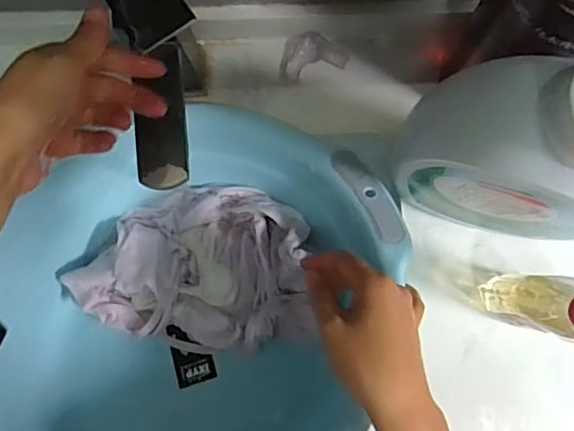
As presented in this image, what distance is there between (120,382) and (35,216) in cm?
17.8

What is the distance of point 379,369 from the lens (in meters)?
0.333

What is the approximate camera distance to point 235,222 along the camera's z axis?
0.585 m

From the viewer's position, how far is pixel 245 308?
0.545m

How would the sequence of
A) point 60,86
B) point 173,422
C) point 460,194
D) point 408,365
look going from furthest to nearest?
point 173,422 > point 460,194 > point 408,365 > point 60,86

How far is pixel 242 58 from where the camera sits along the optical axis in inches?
21.78

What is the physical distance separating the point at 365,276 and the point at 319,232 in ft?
0.573

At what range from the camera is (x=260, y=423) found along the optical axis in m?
0.520

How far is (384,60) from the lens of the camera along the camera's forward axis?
0.571 meters

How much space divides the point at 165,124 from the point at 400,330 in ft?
0.769

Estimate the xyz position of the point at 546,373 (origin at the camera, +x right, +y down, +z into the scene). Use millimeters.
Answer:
(245, 150, 522)

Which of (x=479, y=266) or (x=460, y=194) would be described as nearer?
(x=460, y=194)

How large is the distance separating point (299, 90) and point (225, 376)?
0.295 m

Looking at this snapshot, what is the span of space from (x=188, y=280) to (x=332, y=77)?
254 mm

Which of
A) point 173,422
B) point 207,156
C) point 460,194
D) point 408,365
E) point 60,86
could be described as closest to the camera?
point 60,86

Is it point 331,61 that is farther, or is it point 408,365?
point 331,61

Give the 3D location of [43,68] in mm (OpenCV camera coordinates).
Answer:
(-127, -76, 285)

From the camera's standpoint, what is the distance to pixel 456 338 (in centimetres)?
52.0

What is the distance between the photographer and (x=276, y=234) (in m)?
0.560

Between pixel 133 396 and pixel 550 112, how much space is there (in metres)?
0.431

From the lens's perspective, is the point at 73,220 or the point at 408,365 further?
the point at 73,220

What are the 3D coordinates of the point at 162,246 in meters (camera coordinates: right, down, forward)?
(-0.125, 0.032, 0.553)

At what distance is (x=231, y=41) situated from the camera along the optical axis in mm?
554
